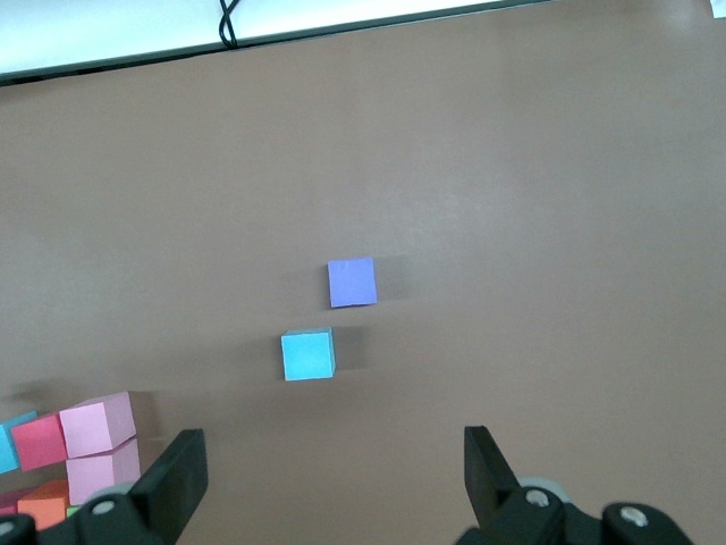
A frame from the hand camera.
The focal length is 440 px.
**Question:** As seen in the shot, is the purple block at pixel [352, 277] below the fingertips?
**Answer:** no

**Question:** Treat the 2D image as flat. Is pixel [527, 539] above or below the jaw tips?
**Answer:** below

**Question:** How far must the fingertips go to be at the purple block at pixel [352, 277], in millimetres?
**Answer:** 404 millimetres

